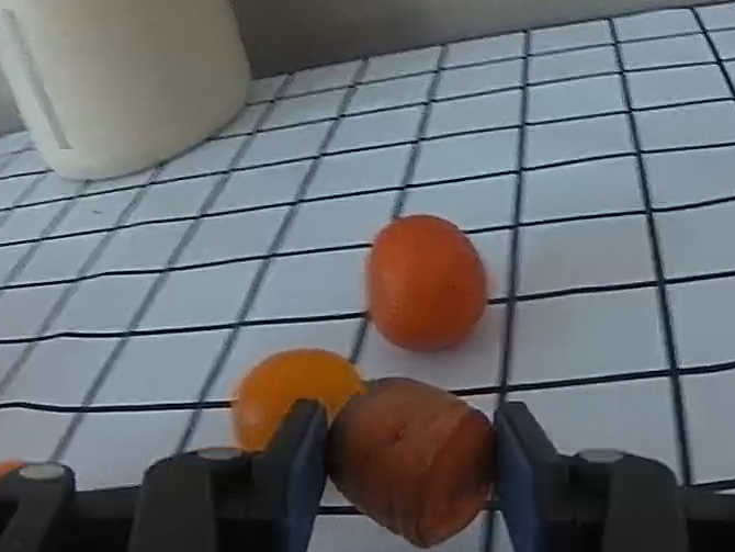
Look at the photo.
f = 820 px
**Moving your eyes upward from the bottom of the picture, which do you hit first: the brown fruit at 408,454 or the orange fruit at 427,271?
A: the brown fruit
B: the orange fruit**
A

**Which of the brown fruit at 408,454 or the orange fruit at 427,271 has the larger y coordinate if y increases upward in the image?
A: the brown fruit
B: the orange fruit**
B

